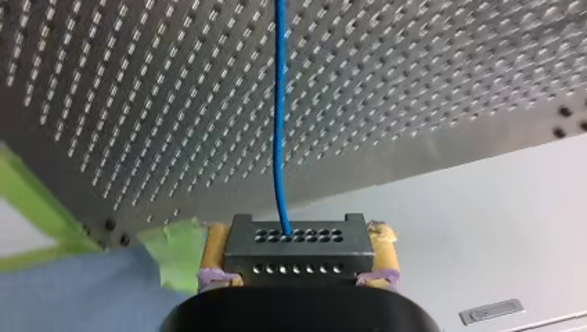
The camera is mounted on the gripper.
Input: Which object lies further away from the lens, pixel (470, 157) or pixel (406, 79)?
Output: Pixel (470, 157).
Input: Which object lies further away from the lens, pixel (499, 25) or pixel (380, 123)?
Output: Pixel (380, 123).
Input: Which object lies further away from the lens, pixel (447, 257) or pixel (8, 58)?
Output: Pixel (447, 257).
Input: Has pixel (229, 206) got more than 300 mm of space between it and the camera? (Y/N)
Output: Y.
Input: Between pixel (8, 58) and pixel (406, 79), how far is it?
Output: 320 mm.
